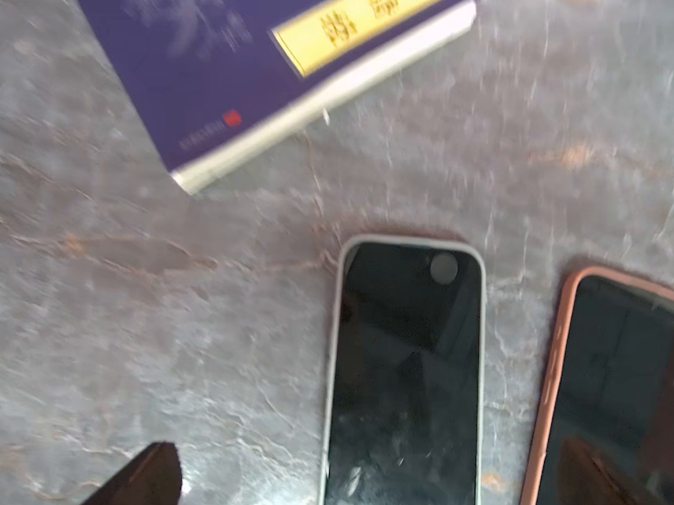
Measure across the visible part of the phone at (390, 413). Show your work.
Physical size ≈ 7.3 cm
Edges: (326, 411), (480, 416)
Size in pixels = √((480 − 326)² + (416 − 411)²) = 154 px
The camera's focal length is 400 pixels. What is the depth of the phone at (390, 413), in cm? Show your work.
Depth = focal length × physical size ÷ size in pixels = 400 × 7.3 ÷ 154 = 19.0 cm
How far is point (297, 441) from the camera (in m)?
0.187
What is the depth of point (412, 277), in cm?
19.8
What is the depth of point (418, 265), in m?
0.199
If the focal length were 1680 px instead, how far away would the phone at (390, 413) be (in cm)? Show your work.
Depth = focal length × physical size ÷ size in pixels = 1680 × 7.3 ÷ 154 = 79.6 cm
